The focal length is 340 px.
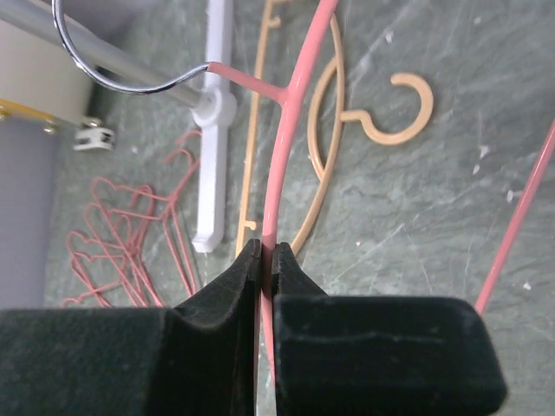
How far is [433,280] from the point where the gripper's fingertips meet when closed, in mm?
189

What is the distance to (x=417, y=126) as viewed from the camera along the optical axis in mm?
299

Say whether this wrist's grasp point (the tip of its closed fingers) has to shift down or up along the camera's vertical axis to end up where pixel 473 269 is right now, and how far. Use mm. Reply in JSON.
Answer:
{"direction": "down", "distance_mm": 33}

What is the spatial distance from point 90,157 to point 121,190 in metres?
0.150

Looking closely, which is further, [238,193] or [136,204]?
[136,204]

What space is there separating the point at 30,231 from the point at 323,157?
71.4 cm

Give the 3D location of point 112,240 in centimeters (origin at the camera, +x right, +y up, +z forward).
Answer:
(-29.5, -6.0, 58.2)

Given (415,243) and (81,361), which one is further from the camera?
(415,243)

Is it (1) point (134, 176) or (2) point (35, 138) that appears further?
(2) point (35, 138)

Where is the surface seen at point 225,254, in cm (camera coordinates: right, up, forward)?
(-7.2, -6.0, 42.2)

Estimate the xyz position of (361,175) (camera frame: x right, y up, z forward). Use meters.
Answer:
(0.075, 0.029, 0.332)

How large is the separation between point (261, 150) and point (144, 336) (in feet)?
1.273

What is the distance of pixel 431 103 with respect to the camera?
0.293 metres

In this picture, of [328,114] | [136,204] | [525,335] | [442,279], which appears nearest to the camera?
[525,335]

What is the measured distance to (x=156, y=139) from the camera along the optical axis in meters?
0.543

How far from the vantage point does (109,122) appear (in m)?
0.643

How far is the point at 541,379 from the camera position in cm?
23.4

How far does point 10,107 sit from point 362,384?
0.679m

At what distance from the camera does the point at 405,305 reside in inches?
1.35

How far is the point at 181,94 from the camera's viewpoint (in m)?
0.393

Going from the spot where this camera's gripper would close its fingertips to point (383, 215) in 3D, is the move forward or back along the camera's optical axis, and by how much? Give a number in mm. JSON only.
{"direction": "forward", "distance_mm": 164}

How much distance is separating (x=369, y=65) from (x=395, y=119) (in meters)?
0.067

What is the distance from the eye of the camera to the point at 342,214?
0.338 meters

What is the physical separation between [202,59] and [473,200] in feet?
1.362

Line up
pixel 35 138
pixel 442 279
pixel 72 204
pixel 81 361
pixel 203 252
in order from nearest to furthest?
pixel 81 361
pixel 442 279
pixel 203 252
pixel 72 204
pixel 35 138

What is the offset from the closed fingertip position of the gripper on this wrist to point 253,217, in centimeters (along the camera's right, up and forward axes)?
(-3.3, 0.3, 25.4)

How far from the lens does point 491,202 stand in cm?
26.5
